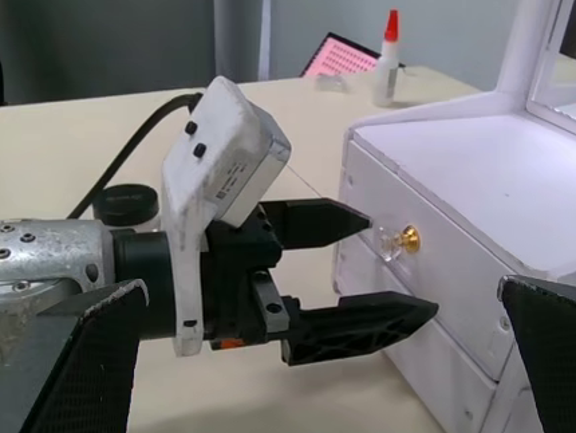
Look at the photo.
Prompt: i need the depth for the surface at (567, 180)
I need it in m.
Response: Estimated at 0.265m.

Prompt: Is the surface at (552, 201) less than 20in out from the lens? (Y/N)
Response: Y.

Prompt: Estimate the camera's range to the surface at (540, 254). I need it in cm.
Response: The depth is 20.4cm.

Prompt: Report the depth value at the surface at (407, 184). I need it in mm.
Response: I'd say 269mm.

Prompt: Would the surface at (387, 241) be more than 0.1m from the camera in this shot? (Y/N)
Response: Y.

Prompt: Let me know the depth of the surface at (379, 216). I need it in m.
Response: Estimated at 0.295m.

